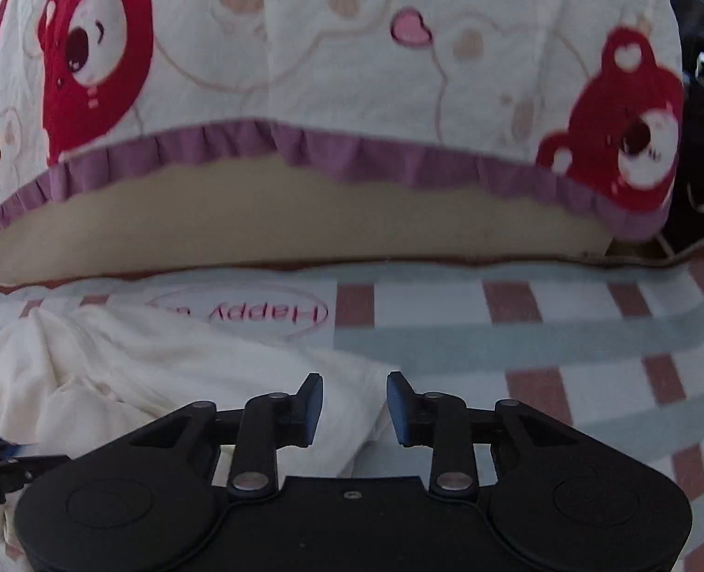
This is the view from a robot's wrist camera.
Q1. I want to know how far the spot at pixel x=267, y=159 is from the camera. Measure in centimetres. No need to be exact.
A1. 36

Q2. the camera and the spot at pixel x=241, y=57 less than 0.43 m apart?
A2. yes

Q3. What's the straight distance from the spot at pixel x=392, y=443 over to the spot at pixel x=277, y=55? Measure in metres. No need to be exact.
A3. 0.37

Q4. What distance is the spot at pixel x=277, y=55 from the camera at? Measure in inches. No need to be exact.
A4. 10

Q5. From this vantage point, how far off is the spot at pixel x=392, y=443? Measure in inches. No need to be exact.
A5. 12

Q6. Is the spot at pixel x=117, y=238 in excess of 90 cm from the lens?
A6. no

